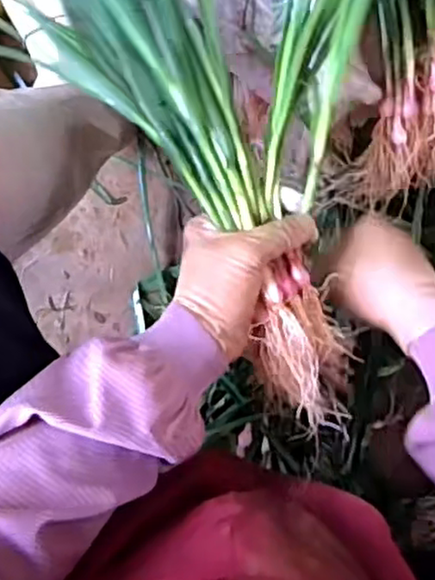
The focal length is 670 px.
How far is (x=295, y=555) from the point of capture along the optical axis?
40.7 centimetres

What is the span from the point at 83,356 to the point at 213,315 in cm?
8.2

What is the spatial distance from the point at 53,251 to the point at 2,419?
1.301 feet

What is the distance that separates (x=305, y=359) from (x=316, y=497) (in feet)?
0.38

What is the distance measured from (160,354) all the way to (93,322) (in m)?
0.38

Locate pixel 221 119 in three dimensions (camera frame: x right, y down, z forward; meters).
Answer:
(0.003, -0.116, 0.450)

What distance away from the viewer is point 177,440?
15.64 inches

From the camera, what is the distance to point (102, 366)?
15.24 inches

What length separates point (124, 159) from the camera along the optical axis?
2.436ft

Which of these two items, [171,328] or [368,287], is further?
[368,287]

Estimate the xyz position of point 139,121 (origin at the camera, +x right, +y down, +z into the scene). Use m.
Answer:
(-0.054, -0.118, 0.457)

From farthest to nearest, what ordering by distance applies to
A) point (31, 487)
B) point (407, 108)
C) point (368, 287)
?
point (407, 108), point (368, 287), point (31, 487)

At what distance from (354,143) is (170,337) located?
0.30 metres

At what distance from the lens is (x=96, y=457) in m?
0.39

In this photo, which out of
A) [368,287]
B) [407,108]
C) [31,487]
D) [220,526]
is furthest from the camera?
[407,108]

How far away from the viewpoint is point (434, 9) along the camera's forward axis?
513mm

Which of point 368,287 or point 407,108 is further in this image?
point 407,108

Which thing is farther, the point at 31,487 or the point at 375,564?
the point at 375,564

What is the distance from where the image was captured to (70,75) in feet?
1.56

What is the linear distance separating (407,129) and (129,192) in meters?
0.32

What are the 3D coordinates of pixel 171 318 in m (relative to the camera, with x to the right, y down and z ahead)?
(-0.029, 0.017, 0.422)

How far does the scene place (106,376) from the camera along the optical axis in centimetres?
38.3

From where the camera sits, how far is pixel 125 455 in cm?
40.0
